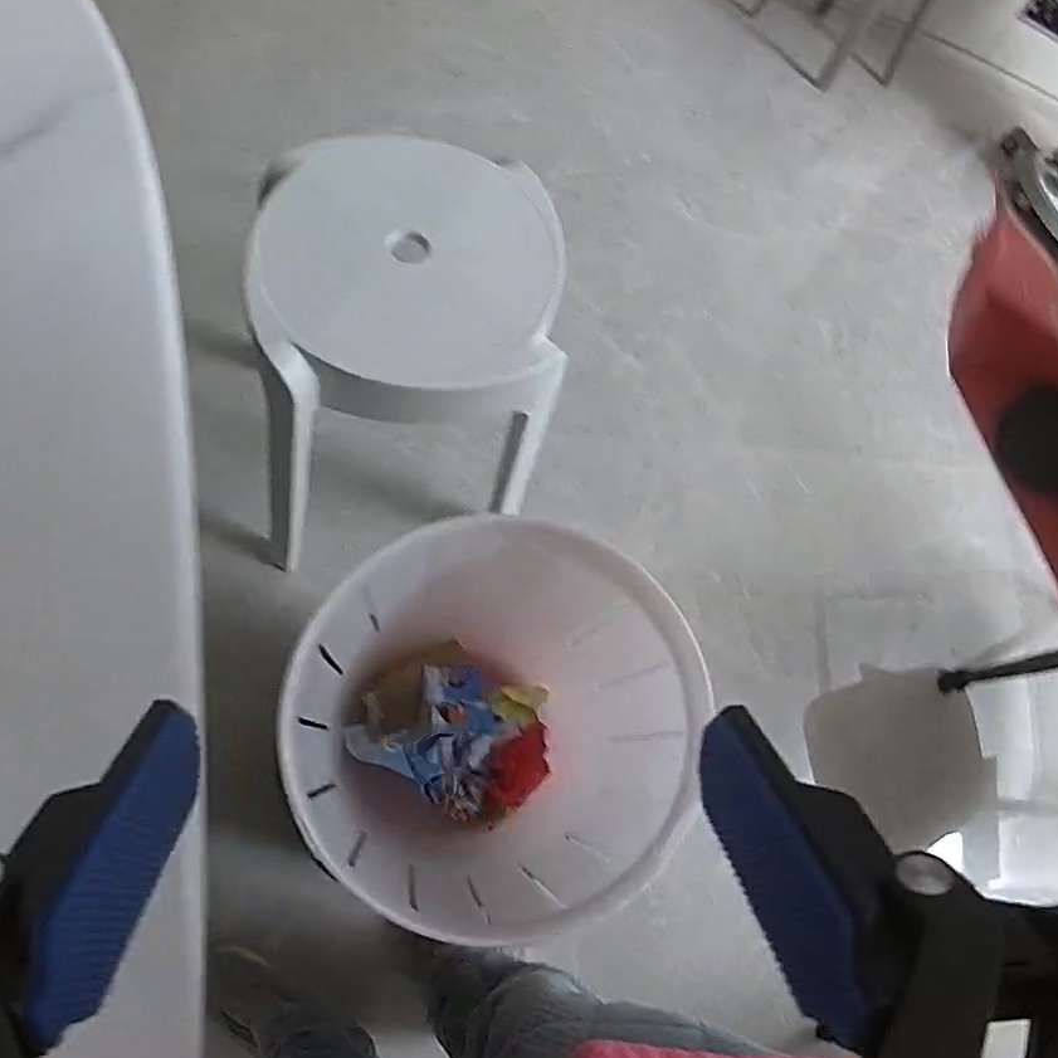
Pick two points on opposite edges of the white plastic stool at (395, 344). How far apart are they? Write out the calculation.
Actual span: about 23.5 cm
Opposite edges: (263, 359), (549, 328)
Span in the image = sqrt((549 - 263)^2 + (359 - 328)^2) = 288 px
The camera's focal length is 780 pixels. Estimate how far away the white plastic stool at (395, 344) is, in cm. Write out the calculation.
Depth = focal length * actual span / span in the image = 780 * 23.5 / 288 = 63.6 cm
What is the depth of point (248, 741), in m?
0.903
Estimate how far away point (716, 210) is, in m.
1.276
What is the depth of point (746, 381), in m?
1.163
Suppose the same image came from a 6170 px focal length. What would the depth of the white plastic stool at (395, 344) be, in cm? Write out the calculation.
Depth = focal length * actual span / span in the image = 6170 * 23.5 / 288 = 503.5 cm
